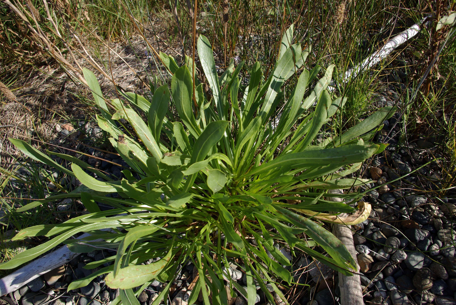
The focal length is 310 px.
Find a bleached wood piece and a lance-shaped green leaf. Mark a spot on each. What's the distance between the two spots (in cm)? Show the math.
Bleached wood piece: pixel (380, 53), depth ~ 78.6 cm
Lance-shaped green leaf: pixel (319, 157), depth ~ 43.9 cm
Gap in the image plane ~ 36.2 cm
Depth gap = 78.6 - 43.9 = 34.7 cm
Distance = sqrt(gap in the image plane**2 + depth gap**2) = sqrt(36.2**2 + 34.7**2) = 50.1 cm
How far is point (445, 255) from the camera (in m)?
0.58
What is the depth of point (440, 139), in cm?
70.2
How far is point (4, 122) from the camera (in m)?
0.85
